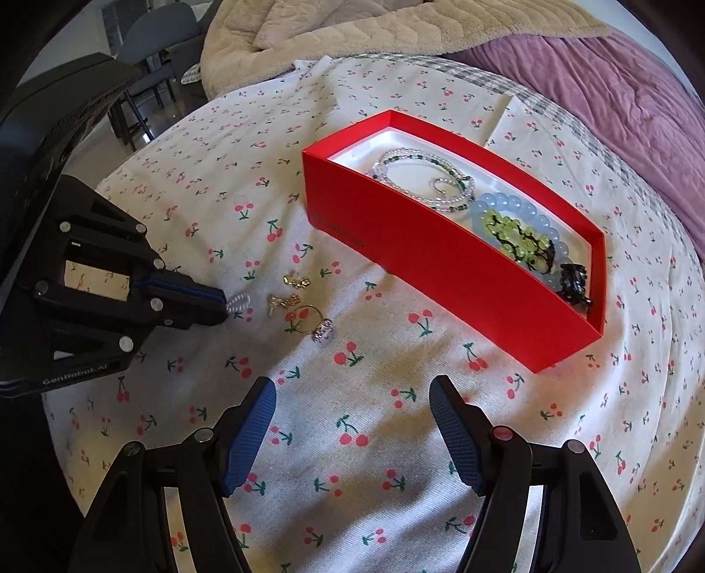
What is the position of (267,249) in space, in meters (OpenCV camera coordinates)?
(-0.056, -0.039, 0.165)

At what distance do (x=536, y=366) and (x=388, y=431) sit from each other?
0.298 feet

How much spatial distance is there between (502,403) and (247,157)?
0.28 meters

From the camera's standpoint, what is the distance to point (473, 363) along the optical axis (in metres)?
0.13

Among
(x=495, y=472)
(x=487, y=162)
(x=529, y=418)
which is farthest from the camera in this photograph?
(x=487, y=162)

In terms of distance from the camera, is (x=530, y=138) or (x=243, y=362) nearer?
(x=243, y=362)

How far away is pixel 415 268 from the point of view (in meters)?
0.14

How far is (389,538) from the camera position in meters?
0.09

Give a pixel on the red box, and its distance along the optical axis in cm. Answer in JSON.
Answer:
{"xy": [440, 264], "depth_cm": 12.7}

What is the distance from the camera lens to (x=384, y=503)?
0.335 ft

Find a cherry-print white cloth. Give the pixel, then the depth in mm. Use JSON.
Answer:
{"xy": [396, 440], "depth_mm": 118}

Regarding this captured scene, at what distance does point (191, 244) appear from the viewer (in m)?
0.17

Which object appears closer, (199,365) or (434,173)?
(199,365)

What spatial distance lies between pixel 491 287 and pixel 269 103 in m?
0.42

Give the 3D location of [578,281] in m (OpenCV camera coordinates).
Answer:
(0.112, -0.014, 0.100)

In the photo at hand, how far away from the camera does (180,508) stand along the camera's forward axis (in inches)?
3.64

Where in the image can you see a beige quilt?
(375, 31)

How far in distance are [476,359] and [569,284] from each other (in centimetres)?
6.5

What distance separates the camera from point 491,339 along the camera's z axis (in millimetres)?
140

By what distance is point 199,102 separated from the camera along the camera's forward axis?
986 mm
